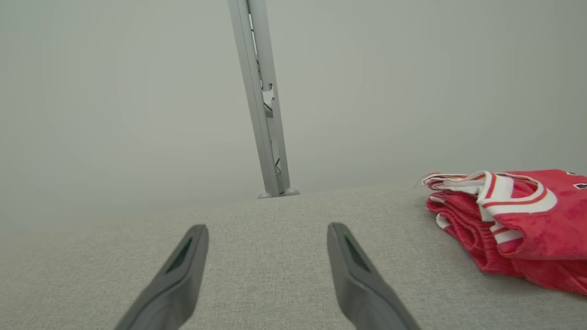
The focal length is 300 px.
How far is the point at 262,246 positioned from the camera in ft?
1.095

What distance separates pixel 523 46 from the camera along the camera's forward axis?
0.618m

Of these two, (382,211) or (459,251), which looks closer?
(459,251)

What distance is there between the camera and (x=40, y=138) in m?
0.685

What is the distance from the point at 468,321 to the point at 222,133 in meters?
0.591

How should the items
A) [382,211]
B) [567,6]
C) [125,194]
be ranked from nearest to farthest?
1. [382,211]
2. [567,6]
3. [125,194]

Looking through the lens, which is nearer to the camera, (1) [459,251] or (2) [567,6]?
(1) [459,251]

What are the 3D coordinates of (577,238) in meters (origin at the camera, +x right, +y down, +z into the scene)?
(0.212, 0.055, 0.231)

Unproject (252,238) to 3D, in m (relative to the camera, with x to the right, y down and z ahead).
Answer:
(-0.050, 0.090, 0.351)

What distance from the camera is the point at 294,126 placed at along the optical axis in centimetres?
69.8

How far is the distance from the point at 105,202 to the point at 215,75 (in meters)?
0.471

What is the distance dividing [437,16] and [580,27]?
10.68 inches

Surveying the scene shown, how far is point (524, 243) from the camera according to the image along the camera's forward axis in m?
0.221

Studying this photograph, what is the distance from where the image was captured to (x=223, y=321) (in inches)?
9.54

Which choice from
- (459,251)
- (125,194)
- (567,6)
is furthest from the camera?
(125,194)

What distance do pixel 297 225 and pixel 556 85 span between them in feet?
2.101

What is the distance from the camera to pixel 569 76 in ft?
2.086

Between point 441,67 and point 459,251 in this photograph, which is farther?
point 441,67

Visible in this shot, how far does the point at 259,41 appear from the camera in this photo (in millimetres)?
626

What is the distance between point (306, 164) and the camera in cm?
73.4

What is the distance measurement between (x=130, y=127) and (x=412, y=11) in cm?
65.9

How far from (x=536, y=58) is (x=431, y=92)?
0.660 feet

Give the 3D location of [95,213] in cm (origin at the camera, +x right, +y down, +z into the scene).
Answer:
(-55.8, 13.7, 77.1)
